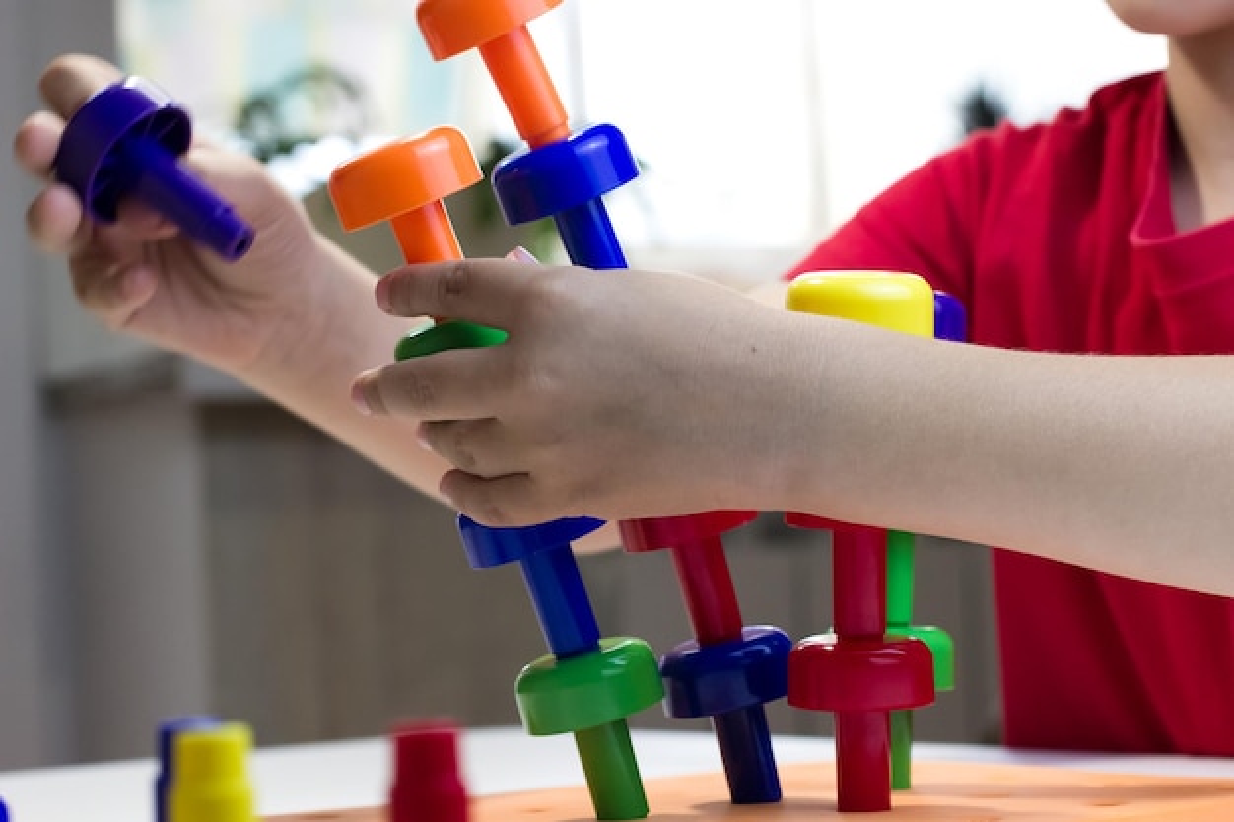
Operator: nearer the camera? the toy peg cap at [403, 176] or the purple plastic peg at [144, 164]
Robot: the toy peg cap
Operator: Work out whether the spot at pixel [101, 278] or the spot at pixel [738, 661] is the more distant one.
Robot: the spot at pixel [101, 278]
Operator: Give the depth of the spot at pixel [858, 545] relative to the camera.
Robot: 62.0 centimeters
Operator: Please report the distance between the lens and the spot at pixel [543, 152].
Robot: 60.3 centimeters
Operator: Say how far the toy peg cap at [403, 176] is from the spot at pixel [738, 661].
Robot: 14.4 centimeters
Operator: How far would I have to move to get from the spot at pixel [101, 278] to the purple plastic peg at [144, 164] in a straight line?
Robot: 13.3 centimeters
